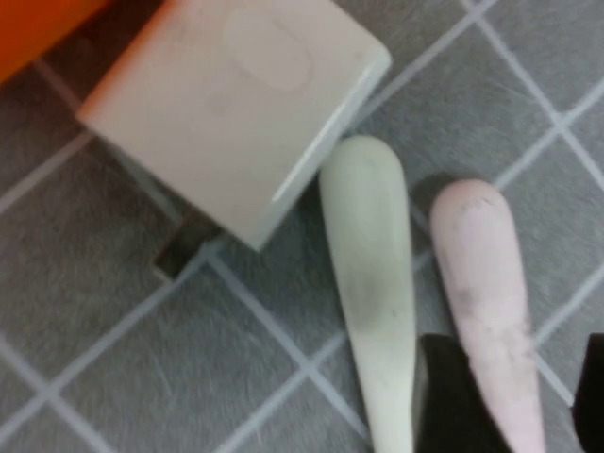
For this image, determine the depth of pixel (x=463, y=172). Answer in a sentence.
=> From the viewpoint of this photo, pixel (x=463, y=172) is 17.0 centimeters away.
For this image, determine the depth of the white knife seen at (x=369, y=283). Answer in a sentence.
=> From the viewpoint of this photo, the white knife seen at (x=369, y=283) is 14.8 centimeters away.
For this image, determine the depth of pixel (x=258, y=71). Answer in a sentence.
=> From the viewpoint of this photo, pixel (x=258, y=71) is 11.9 centimeters away.
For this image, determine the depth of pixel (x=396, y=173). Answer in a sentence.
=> From the viewpoint of this photo, pixel (x=396, y=173) is 15.1 centimeters away.
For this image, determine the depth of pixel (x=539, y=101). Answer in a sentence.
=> From the viewpoint of this photo, pixel (x=539, y=101) is 17.5 centimeters away.
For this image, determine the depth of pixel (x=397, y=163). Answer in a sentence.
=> From the viewpoint of this photo, pixel (x=397, y=163) is 15.2 centimeters away.
